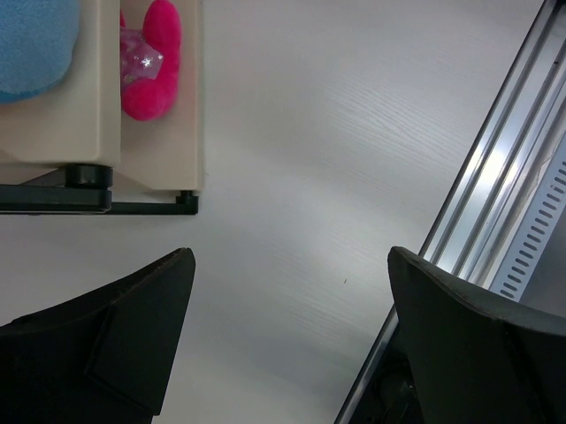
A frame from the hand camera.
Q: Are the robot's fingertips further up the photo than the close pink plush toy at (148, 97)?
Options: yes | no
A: no
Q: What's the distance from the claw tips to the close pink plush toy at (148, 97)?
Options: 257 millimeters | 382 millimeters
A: 257 millimeters
